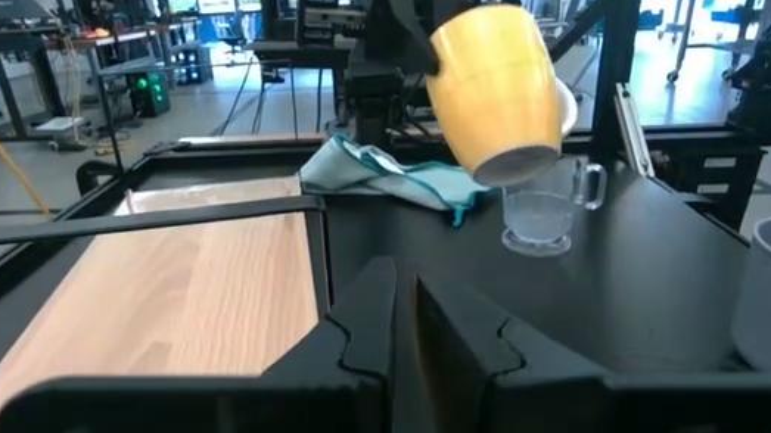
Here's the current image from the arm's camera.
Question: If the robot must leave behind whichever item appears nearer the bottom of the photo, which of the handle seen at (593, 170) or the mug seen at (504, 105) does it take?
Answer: The mug

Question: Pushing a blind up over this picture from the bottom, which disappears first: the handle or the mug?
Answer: The handle

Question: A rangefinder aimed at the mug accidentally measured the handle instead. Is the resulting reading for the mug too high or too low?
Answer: Too high

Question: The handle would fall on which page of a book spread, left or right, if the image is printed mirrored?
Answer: Left

